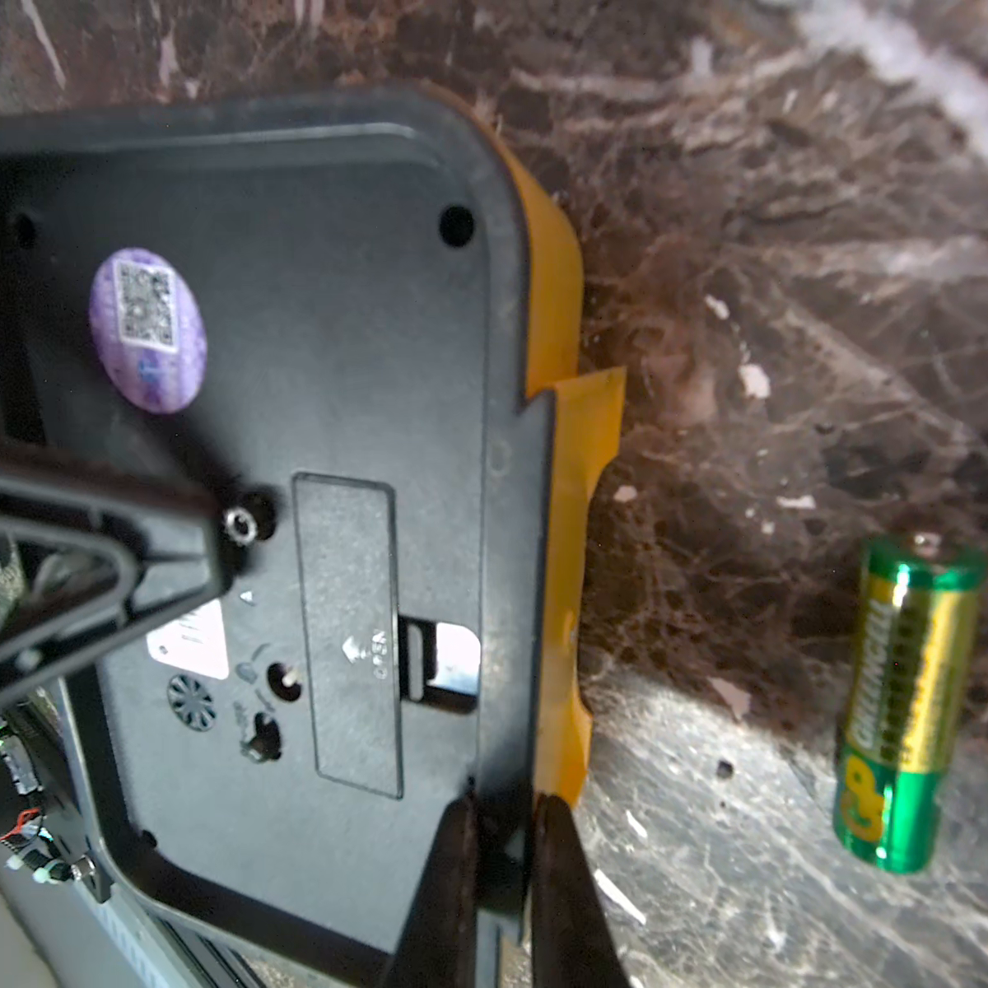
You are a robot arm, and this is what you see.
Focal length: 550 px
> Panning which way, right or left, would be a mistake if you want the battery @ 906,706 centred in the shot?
left
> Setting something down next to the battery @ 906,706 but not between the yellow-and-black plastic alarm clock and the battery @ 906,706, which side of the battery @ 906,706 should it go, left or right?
right
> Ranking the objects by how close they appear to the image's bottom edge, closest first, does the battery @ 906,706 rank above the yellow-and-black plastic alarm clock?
yes
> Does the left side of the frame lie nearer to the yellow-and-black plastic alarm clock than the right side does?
yes
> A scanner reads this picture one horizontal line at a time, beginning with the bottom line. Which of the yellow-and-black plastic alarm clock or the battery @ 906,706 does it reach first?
the battery
